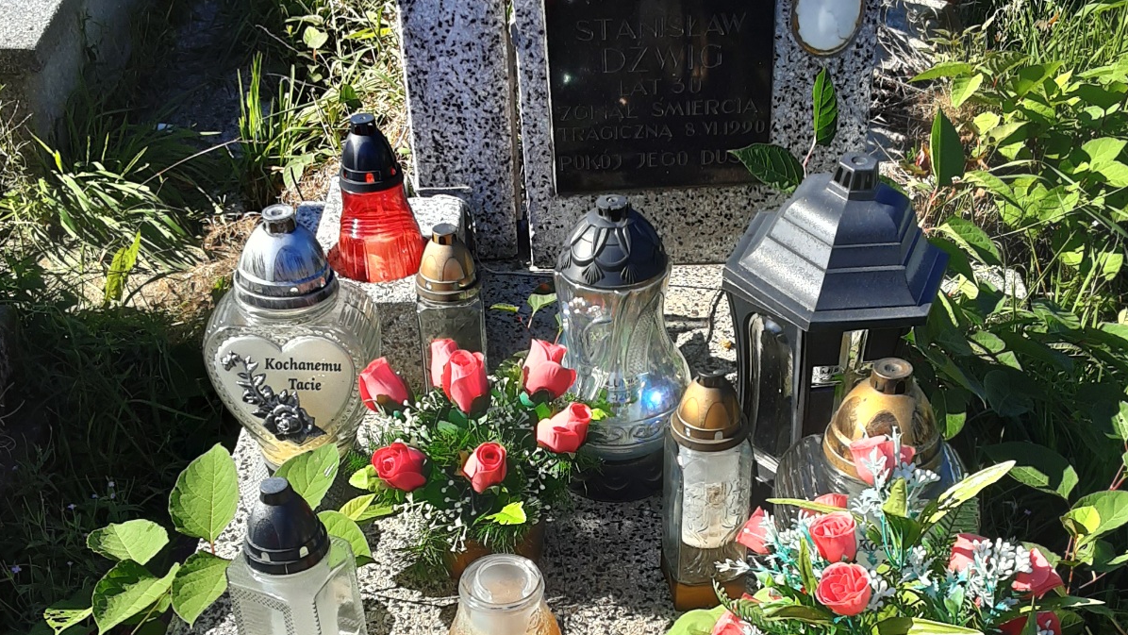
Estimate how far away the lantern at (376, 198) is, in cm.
189.1
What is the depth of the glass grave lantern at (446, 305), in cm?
177.1
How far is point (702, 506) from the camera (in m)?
1.462
